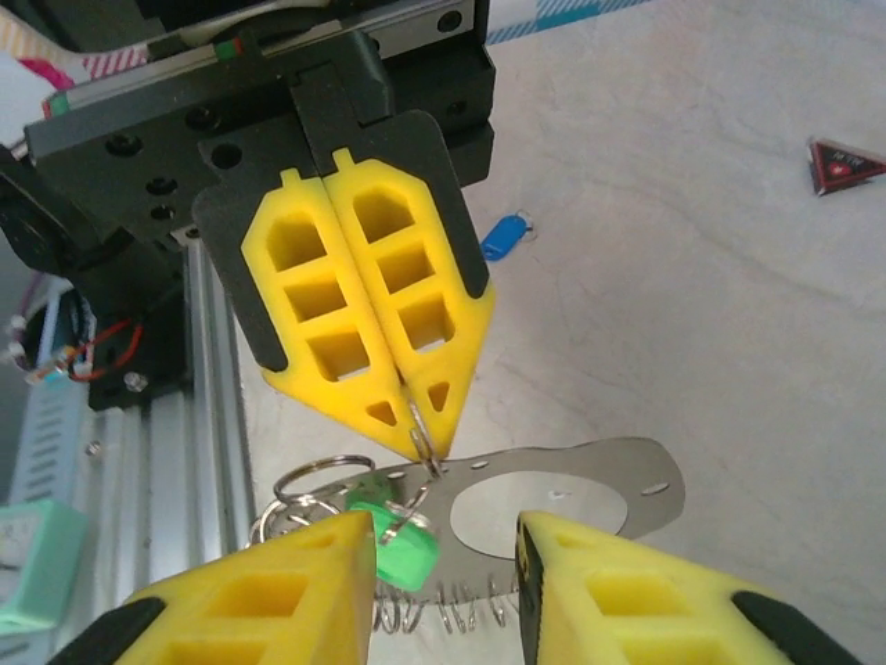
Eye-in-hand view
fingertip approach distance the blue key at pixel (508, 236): 34.1 cm
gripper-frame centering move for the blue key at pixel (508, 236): right by 5.2 cm, then down by 4.5 cm
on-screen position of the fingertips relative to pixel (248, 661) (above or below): above
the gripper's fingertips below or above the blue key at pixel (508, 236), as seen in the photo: below
